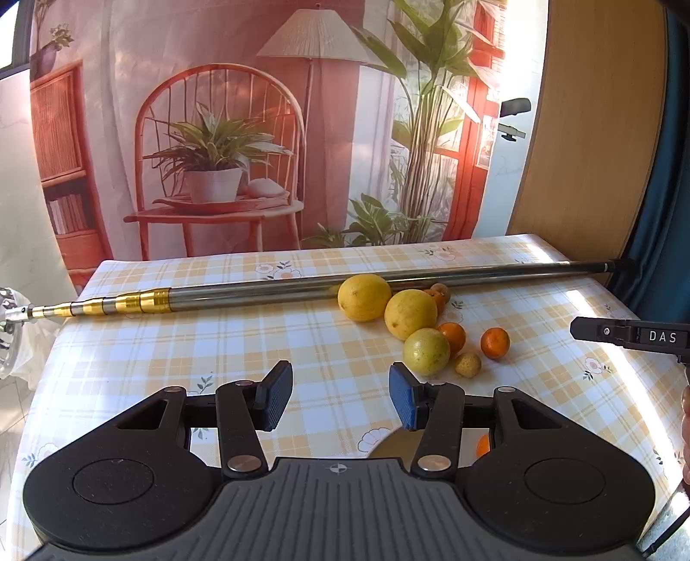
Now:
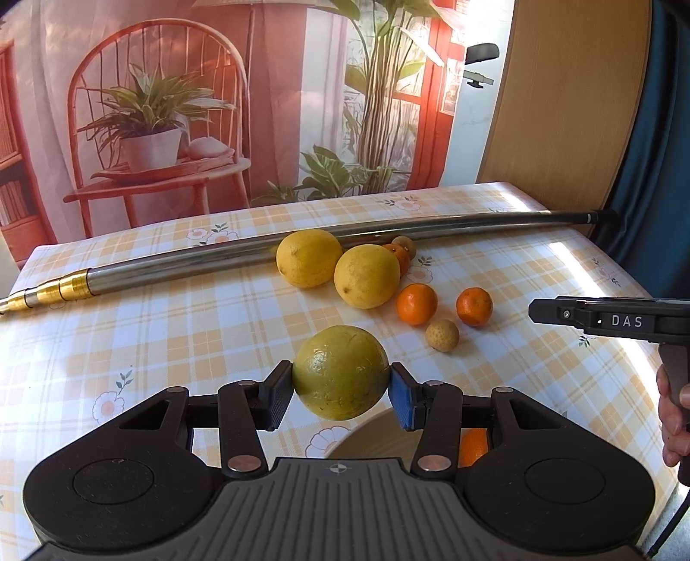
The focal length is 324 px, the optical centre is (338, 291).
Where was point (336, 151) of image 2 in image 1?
[381, 200]
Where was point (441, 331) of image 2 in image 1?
[467, 360]
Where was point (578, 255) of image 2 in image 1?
[592, 301]
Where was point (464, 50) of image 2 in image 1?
[499, 107]
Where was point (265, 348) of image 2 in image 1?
[328, 366]
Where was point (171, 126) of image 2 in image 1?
[233, 165]
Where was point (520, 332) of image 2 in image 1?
[532, 365]
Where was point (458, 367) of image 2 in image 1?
[478, 390]
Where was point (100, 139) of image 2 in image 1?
[165, 168]
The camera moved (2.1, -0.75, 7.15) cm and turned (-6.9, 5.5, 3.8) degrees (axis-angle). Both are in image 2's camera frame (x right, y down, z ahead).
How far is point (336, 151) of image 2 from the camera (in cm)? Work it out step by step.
Same point in image 1: (381, 200)
Lens distortion: too large to triangulate
Depth by eye ≈ 69.9 cm
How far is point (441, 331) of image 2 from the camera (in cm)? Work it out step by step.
Same point in image 1: (467, 360)
Lens distortion: too large to triangulate
Depth by eye ≈ 25.2 cm
